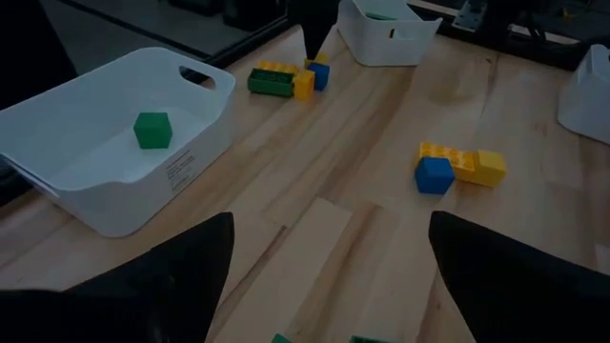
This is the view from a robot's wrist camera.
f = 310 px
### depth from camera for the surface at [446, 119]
44.9 centimetres

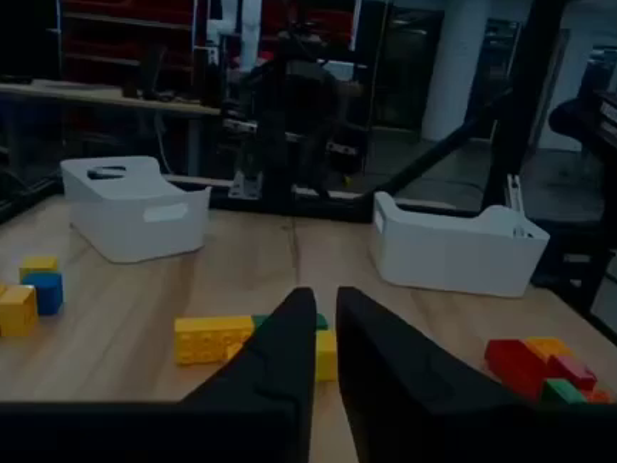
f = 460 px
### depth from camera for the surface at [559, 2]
66.3 centimetres

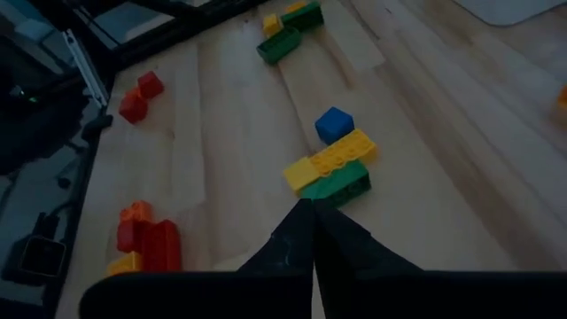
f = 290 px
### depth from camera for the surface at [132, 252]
30.4 centimetres

